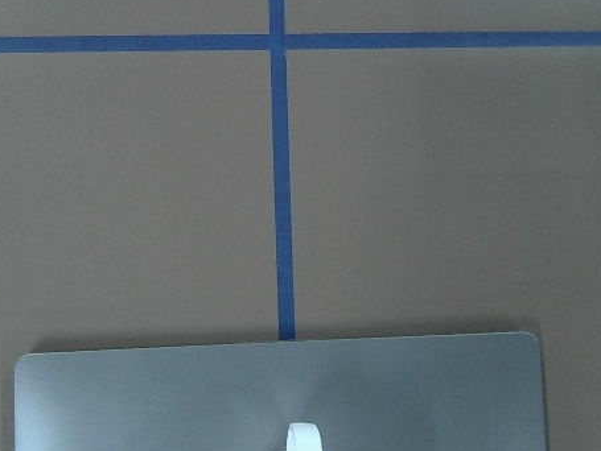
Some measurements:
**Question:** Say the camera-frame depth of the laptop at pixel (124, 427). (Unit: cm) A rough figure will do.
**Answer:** 34

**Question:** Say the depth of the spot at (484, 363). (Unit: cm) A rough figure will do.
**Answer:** 37

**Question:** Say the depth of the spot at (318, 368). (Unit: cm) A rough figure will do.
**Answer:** 36

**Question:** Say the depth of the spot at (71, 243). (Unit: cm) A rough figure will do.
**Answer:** 36

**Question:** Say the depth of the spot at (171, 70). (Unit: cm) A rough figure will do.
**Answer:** 37

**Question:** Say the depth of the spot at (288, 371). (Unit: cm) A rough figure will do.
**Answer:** 36

